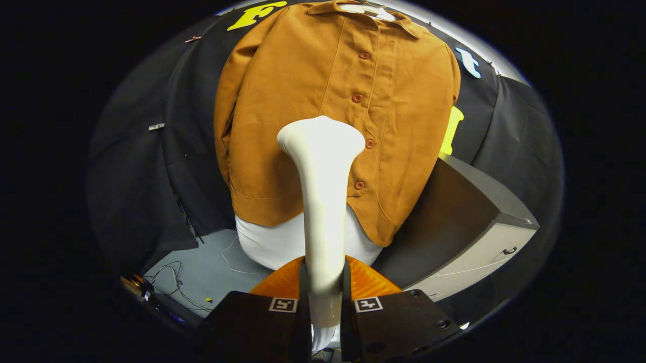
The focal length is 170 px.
Input: what is distance of the brown button-front shirt at x=303, y=100 to the camera
Output: around 0.205 m
Input: Find the depth of the surface at x=434, y=183.
Output: around 0.231 m
Input: What's the camera depth reading for the white garment steamer at x=323, y=201?
Output: around 0.119 m
